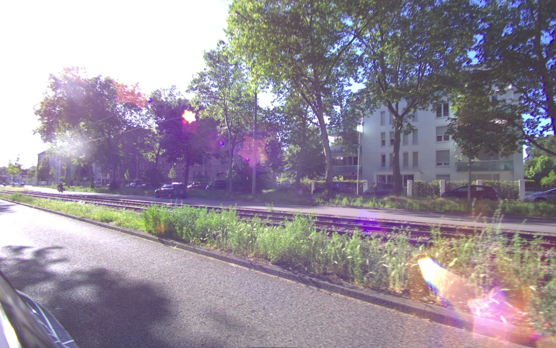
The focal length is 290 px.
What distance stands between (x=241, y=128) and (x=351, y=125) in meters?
14.0

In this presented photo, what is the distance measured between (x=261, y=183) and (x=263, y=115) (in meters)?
8.00

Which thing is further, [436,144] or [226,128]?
[436,144]

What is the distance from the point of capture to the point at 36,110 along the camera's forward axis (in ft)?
152

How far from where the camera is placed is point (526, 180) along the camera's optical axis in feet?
86.5

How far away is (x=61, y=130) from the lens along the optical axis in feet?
169

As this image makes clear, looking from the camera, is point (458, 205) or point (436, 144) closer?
point (458, 205)

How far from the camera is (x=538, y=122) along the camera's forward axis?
64.6ft

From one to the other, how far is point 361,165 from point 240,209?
98.8 feet

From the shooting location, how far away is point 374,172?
38448mm

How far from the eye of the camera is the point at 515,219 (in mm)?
13157

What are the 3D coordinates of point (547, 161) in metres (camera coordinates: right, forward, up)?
(67.14, 70.77, 2.81)

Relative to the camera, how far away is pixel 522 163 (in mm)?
30278

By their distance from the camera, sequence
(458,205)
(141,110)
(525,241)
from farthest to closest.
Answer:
(141,110), (458,205), (525,241)

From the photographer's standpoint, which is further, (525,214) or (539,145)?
(539,145)

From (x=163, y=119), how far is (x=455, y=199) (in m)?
37.4

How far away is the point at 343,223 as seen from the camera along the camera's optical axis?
11.2m

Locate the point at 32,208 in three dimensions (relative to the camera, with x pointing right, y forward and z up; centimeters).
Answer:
(-1370, 1644, -194)

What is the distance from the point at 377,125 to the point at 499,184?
16293mm

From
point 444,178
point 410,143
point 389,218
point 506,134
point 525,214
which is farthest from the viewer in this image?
point 410,143

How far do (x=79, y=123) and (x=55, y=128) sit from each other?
383 centimetres

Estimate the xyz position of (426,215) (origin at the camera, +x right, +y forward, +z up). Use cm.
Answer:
(773, 1459, -206)

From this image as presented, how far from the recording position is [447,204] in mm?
17267
